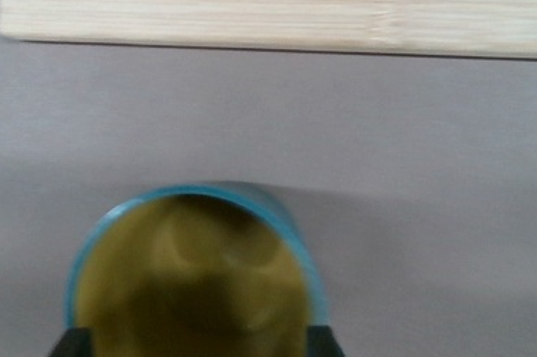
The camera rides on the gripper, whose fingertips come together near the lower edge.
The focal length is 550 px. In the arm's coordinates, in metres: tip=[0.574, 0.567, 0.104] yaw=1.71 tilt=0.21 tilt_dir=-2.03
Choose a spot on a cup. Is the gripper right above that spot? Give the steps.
Cup: at (197, 293)
Spot straight below the gripper: (240, 282)
Offset right in the image ≈ -0.020 m
Offset up in the image ≈ -0.005 m
Image right, in the arm's axes = (cos(yaw), sin(yaw)) = (cos(1.71), sin(1.71)) = (-0.139, 0.990)
Image up, in the arm's axes = (-sin(yaw), cos(yaw)) = (-0.990, -0.139)
Move = offset right × image right + offset up × image up = -0.020 × (-0.139, 0.990) + (-0.005) × (-0.990, -0.139) = (0.008, -0.019) m
Target = tip + move = (0.574, 0.567) + (0.008, -0.019) = (0.582, 0.548) m
Distance to move = √(0.008² + (-0.019)²) = 0.021 m
Lined up (within 0.02 m)? 0.021 ≥ 0.02, so no
